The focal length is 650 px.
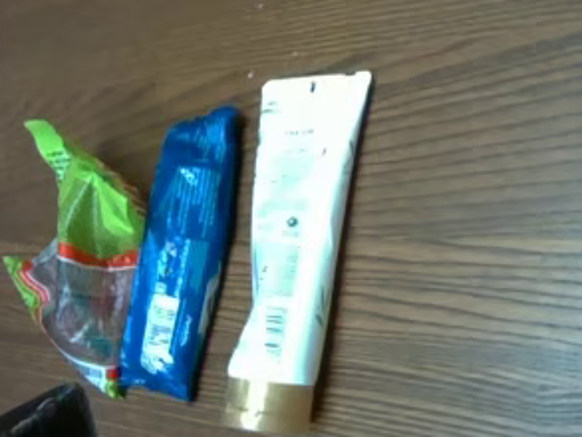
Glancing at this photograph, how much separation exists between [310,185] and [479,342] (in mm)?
128

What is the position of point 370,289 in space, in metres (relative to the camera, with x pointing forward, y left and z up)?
(0.371, -0.047, -0.040)

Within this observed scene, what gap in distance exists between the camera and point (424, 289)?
0.352m

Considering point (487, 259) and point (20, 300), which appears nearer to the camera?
point (487, 259)

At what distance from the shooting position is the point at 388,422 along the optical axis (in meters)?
0.349

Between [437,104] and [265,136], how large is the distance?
0.363 ft

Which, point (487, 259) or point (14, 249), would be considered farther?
point (14, 249)

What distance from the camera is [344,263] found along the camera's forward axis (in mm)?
384

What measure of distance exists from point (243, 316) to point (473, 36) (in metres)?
0.223

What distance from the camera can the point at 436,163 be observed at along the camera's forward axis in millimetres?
362

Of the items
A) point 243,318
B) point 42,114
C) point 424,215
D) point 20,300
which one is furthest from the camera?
point 42,114

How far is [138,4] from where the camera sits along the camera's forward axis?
54.3 centimetres

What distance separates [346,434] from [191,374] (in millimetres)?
110

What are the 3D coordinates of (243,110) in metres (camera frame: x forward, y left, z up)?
(0.454, 0.031, 0.075)

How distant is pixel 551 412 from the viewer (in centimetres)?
30.1

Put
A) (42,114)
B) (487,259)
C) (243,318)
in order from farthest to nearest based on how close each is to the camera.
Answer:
(42,114)
(243,318)
(487,259)

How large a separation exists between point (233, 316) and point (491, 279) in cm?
17.0

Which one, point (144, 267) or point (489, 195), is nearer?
point (489, 195)

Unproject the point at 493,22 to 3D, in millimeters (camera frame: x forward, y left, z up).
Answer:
(358, -118, 114)

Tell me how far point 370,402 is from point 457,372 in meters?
0.054

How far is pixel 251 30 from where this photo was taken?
0.465 m

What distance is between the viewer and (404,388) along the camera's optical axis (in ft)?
1.141

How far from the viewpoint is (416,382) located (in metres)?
0.344
